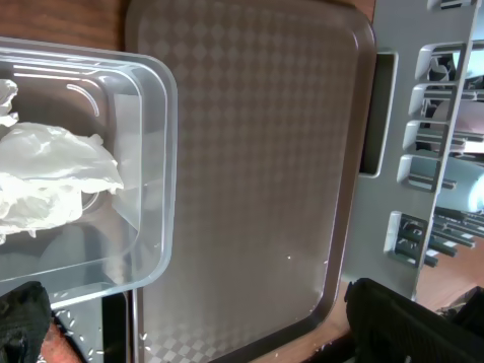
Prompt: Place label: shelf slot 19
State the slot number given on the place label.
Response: Slot 19

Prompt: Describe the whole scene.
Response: A clear plastic container holding crumpled white material is on the left, next to a flat grey-brown tray with a checkered pattern and a darker rim. On the right is a grey object with rectangular slots, with some items visible through and behind it. Dark gripper parts show at the bottom corners.

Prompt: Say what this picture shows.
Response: A clear plastic container with crumpled white material inside sits beside a dark, checker-patterned tray and a grey slotted rack or basket.

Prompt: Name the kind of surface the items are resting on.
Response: The items are on a brown wooden-looking surface.

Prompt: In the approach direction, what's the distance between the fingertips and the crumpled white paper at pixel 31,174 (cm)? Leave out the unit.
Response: 9.8

